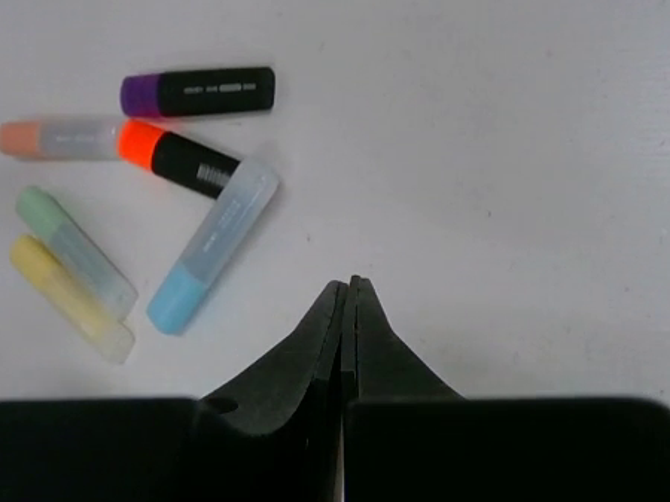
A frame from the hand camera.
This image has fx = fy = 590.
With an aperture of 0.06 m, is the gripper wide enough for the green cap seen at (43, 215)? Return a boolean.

true

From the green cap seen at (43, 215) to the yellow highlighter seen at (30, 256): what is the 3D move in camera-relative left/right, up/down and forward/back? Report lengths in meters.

0.011 to the left, 0.027 down and 0.003 forward

